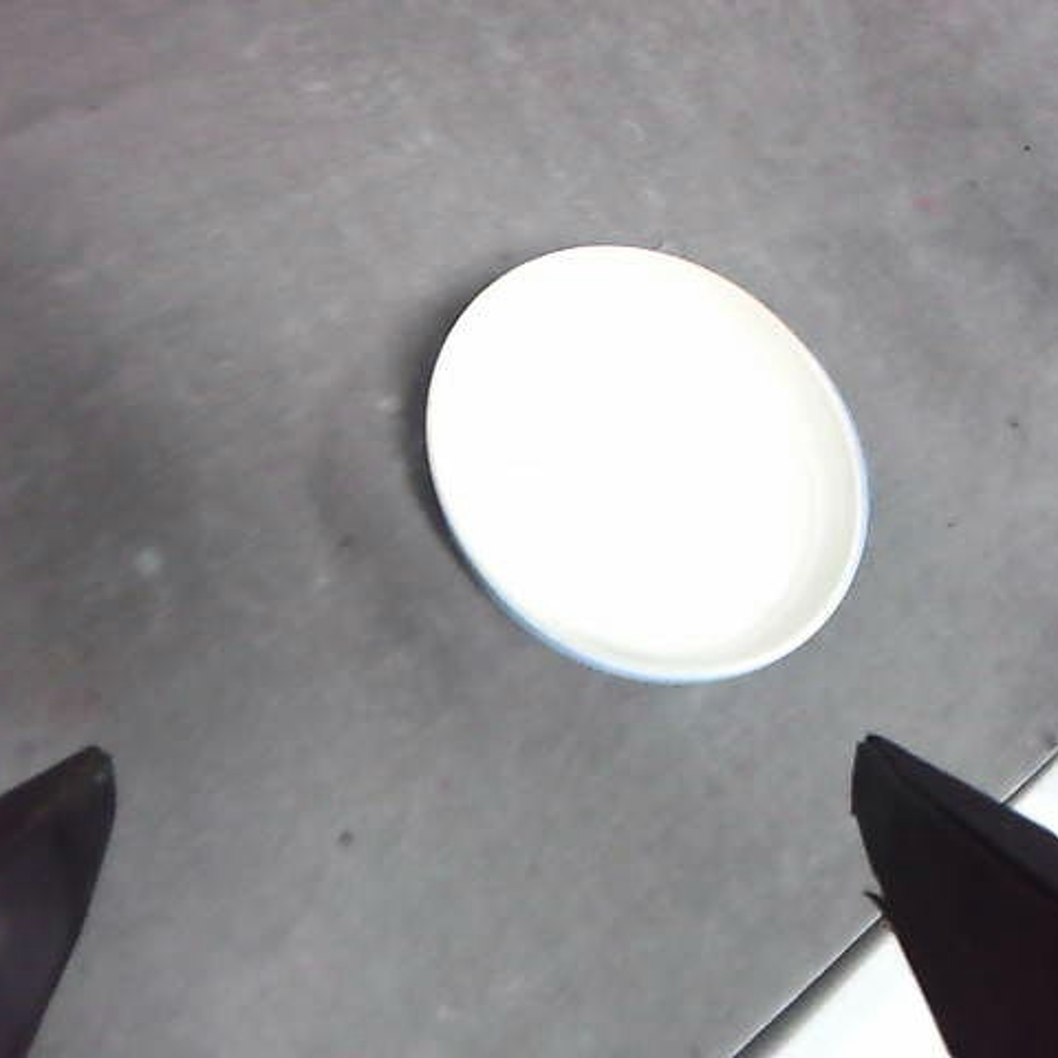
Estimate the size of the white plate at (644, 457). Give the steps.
True span ~ 20.3 cm
Opposite edges: (477, 298), (812, 633)
Apparent span = sqrt((812 - 477)**2 + (633 - 298)**2) = 474 px
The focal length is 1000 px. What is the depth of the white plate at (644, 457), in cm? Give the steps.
Distance = focal length * true span / apparent span = 1000 * 20.3 / 474 = 42.8 cm
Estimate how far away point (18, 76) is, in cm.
47.1
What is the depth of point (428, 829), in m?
0.40
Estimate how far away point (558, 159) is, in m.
0.52
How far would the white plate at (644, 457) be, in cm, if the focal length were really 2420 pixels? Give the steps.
Distance = focal length * true span / apparent span = 2420 * 20.3 / 474 = 103.6 cm
